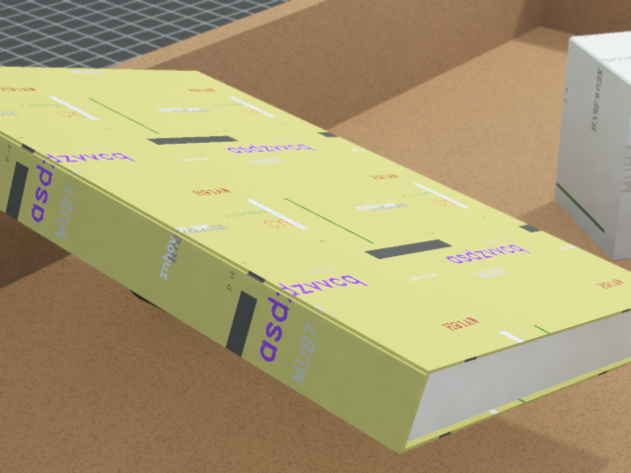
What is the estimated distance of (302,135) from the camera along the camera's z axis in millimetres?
518

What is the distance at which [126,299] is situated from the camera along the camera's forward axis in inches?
21.45

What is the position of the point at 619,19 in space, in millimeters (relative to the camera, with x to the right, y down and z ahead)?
(188, -135, 812)

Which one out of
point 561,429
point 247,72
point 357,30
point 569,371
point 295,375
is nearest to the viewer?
point 295,375

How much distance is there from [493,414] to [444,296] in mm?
37

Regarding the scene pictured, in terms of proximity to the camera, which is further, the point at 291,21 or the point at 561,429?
the point at 291,21

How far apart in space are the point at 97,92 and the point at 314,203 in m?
0.110

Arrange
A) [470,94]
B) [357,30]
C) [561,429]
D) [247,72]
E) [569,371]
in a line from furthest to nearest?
[470,94]
[357,30]
[247,72]
[561,429]
[569,371]

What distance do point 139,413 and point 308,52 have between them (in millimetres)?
257

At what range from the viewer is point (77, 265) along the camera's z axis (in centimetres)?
57.0

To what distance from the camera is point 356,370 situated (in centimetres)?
33.7

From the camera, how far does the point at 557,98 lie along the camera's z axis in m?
0.742

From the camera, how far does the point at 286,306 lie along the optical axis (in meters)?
0.349

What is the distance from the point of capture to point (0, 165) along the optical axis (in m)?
0.415

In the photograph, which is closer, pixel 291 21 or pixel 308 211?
pixel 308 211

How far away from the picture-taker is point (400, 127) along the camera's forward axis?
70.4 centimetres

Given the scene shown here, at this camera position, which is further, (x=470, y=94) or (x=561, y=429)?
(x=470, y=94)

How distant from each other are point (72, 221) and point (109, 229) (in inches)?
0.64

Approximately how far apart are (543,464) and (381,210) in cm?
10.3

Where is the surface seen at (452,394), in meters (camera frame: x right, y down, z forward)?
(0.036, 0.042, 0.346)

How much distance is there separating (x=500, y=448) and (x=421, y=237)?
83 mm

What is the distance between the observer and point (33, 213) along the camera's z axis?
1.337 feet

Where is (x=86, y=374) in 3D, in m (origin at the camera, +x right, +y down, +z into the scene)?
(-0.087, 0.052, 0.495)
